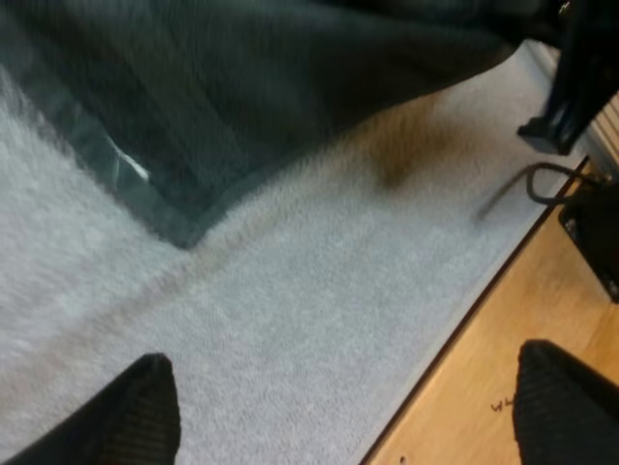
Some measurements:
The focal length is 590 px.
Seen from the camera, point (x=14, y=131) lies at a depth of 11 inches.
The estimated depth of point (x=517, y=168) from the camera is 19 inches.
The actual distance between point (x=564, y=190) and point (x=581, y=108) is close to 10 inches.
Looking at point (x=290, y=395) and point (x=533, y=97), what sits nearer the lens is point (x=290, y=395).
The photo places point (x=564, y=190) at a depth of 20 inches.
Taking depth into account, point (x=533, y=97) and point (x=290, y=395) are 14 inches apart.
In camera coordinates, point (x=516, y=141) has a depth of 19 inches.
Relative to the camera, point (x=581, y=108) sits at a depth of 10 inches.
